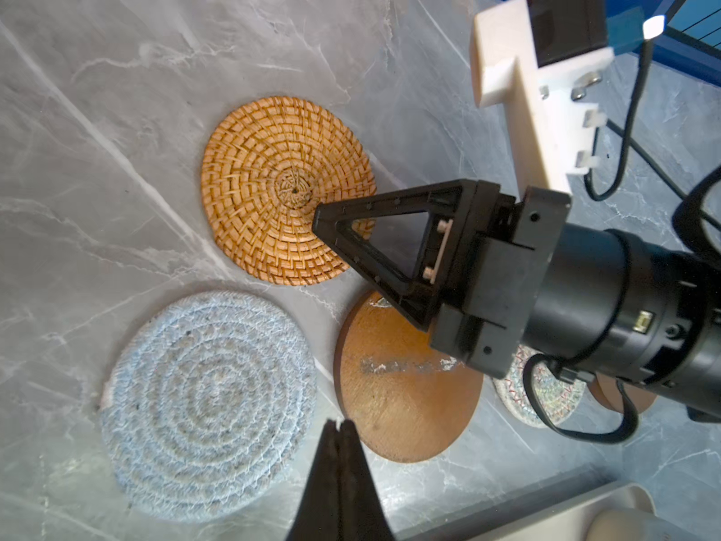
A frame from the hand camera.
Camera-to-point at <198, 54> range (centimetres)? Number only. 16.5
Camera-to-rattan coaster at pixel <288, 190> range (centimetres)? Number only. 17.7
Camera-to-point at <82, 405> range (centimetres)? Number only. 13.5
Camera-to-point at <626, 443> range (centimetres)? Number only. 30.3
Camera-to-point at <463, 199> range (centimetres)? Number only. 12.8
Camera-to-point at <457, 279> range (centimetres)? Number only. 13.0
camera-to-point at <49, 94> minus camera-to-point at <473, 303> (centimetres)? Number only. 2.4
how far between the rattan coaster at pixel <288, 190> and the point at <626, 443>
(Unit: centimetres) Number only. 37.0
